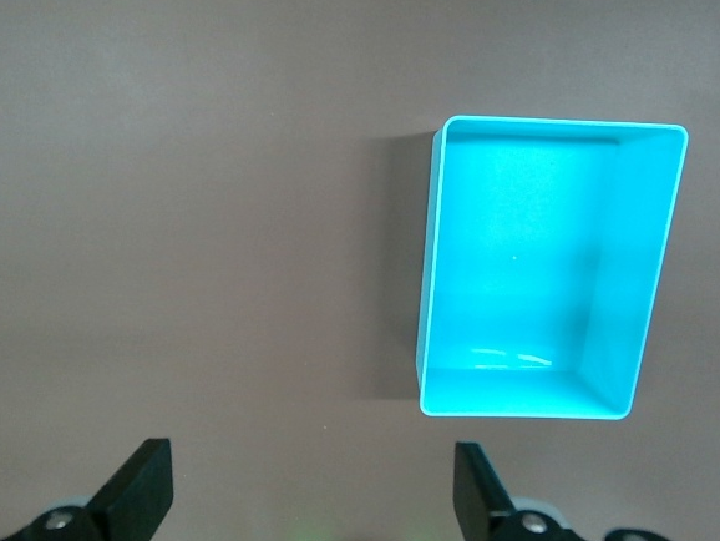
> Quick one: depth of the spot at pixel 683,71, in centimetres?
55.5 centimetres
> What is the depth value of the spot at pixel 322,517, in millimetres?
683 millimetres
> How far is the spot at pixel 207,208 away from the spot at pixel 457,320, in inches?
13.4 inches
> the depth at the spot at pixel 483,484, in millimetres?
120 millimetres
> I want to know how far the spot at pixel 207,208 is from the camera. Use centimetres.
57.4 centimetres
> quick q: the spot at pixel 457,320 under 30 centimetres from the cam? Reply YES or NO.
NO
